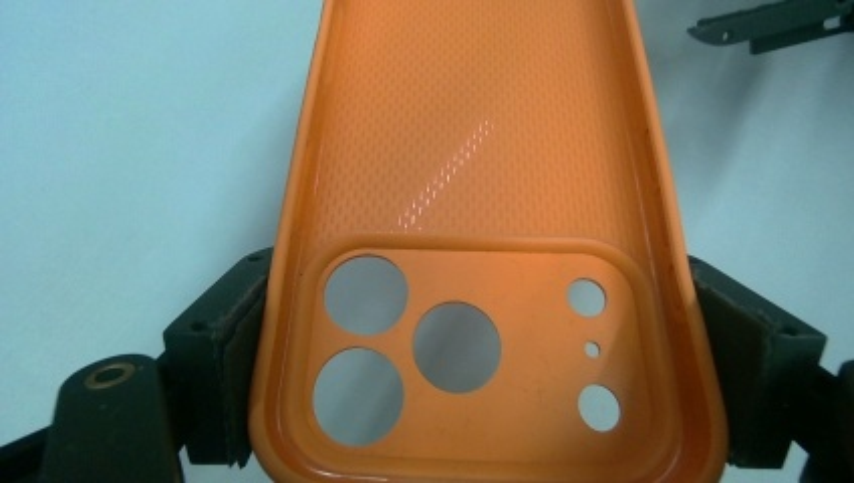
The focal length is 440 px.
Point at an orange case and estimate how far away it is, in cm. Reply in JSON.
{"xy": [482, 172], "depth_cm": 9.0}
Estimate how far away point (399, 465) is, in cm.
6.8
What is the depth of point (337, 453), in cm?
7.1
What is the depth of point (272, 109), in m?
0.19
